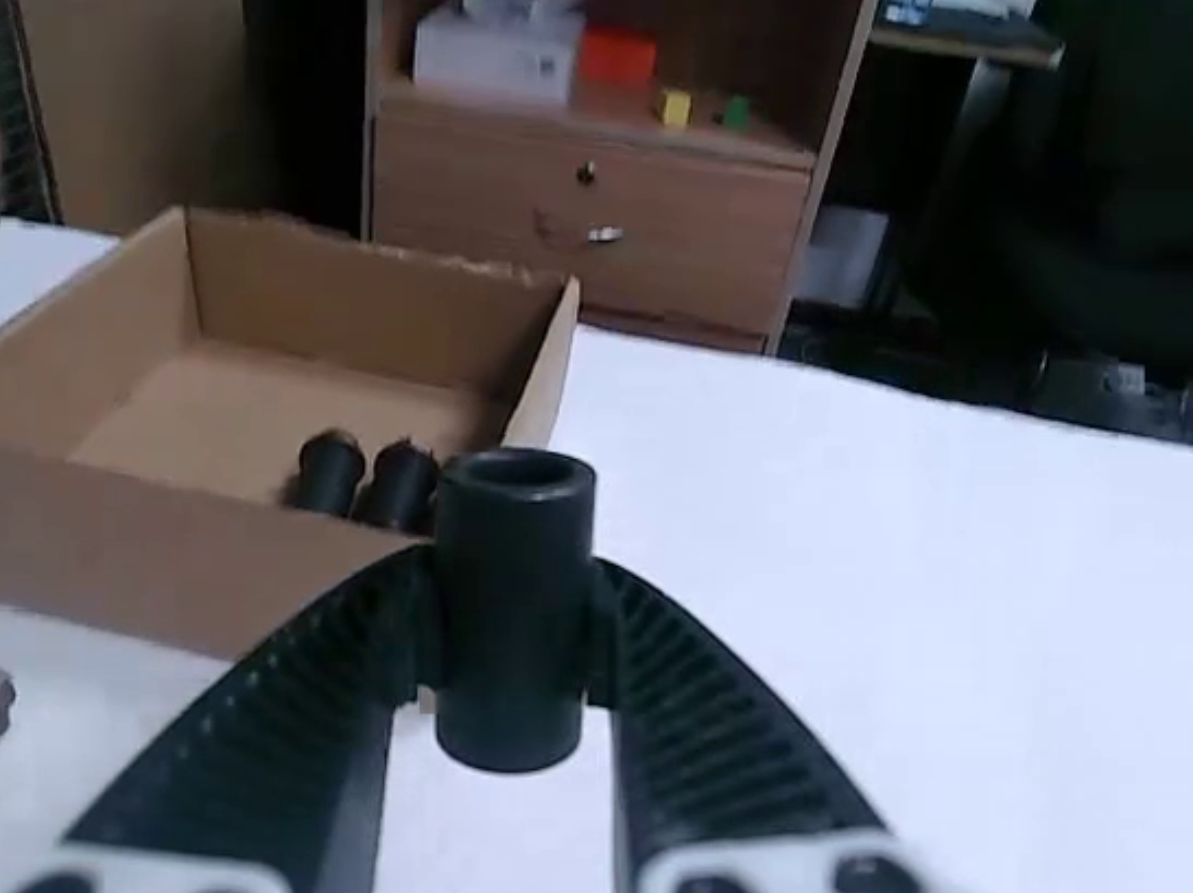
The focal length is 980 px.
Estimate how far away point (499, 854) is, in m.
0.225
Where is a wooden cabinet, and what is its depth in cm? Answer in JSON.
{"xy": [591, 193], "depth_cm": 114.4}
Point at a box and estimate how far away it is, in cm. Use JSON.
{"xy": [154, 531], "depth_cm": 24.2}
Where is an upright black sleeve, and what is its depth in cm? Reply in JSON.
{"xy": [514, 568], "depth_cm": 12.0}
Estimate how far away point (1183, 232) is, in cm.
161.6
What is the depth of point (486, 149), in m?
1.144
